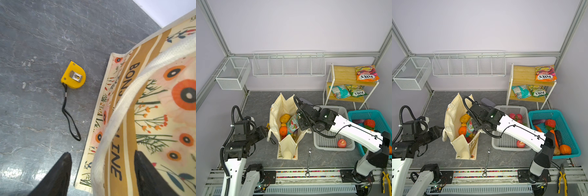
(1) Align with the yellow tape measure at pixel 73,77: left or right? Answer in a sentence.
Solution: To bring the tool in line with the yellow tape measure at pixel 73,77, nudge it left.
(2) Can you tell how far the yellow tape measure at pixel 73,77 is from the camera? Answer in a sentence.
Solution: The yellow tape measure at pixel 73,77 appears at a camera distance of 27.9 centimeters.
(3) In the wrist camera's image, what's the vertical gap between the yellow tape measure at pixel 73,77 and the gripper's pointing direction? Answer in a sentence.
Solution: From the hand camera's perspective, the yellow tape measure at pixel 73,77 is offset from the gripper centerline by 0.3 centimeters up.
